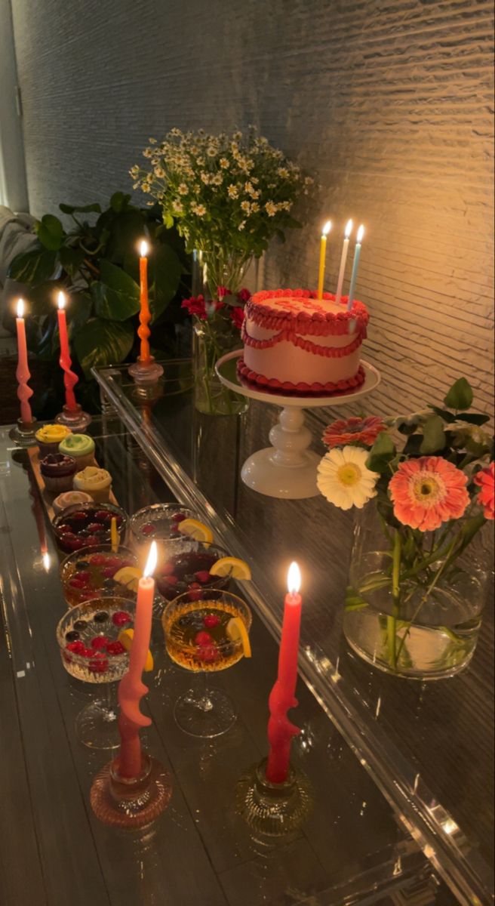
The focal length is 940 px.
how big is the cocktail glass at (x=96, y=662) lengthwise 171 millimetres
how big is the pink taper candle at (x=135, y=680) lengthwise 241 millimetres
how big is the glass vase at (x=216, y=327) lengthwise 273 millimetres
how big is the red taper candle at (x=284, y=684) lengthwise 218 millimetres
